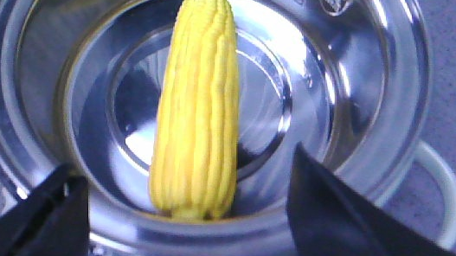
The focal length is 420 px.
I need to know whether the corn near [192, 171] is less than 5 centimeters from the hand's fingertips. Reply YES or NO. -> NO
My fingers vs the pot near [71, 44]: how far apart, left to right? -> left: 0.08 meters
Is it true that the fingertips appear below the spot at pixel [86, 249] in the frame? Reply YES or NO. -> NO
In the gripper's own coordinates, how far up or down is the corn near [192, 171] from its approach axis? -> down: 0.05 meters
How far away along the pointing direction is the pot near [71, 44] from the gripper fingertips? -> 0.18 meters
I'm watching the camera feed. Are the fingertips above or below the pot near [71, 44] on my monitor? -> below
